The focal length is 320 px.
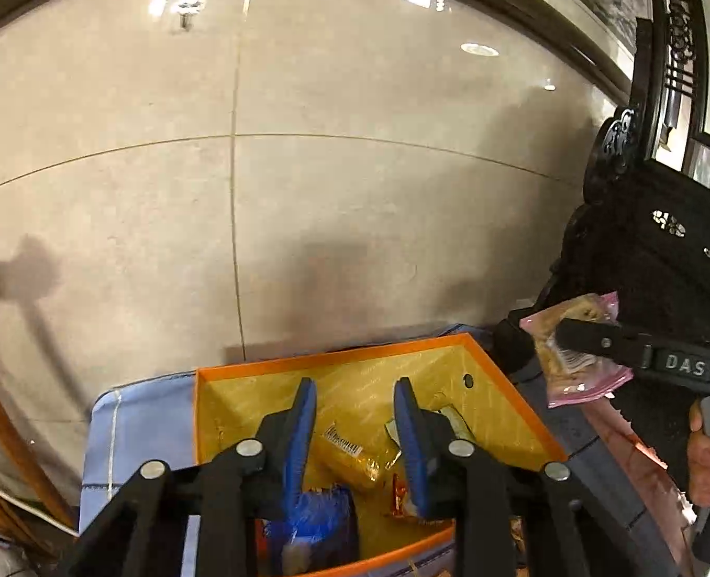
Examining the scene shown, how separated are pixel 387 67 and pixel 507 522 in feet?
1.18

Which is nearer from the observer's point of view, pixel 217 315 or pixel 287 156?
pixel 287 156

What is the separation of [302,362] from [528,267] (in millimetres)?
430

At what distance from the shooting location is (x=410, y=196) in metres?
0.37

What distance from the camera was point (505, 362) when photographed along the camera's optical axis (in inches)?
18.84

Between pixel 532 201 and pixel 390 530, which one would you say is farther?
pixel 532 201

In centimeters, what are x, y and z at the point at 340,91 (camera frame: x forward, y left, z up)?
(27.9, 1.4, 19.7)

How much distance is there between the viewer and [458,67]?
0.30m

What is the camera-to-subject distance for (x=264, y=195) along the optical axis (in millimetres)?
312

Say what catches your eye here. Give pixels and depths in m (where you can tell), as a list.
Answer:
- yellow packet (351, 459): 0.296 m
- blue packet (317, 519)
- orange box (333, 359): 0.345 m
- orange-red wrapper (399, 493): 0.293 m
- blue cloth (144, 425): 0.323 m

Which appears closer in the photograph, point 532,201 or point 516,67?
point 516,67

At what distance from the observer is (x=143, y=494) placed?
0.05 m

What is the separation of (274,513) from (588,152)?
0.65m

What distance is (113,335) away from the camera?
32.1 centimetres

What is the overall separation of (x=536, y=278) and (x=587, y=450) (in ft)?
1.09

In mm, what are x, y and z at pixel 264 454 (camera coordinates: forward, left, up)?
(71, 23, -42)

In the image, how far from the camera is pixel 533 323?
19.0 cm

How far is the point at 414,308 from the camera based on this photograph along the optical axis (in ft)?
1.55
